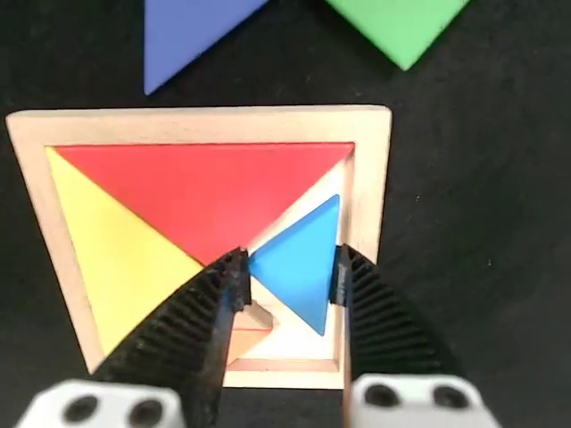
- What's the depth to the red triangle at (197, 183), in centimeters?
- It's 13.8 cm away.
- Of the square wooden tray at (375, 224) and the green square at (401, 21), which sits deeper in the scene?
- The square wooden tray sits farther back.
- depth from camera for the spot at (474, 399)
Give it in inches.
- Its depth is about 2.9 in.
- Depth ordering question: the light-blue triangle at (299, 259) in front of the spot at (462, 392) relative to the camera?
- no
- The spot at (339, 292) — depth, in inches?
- Roughly 4.9 in.
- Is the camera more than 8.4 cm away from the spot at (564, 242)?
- yes
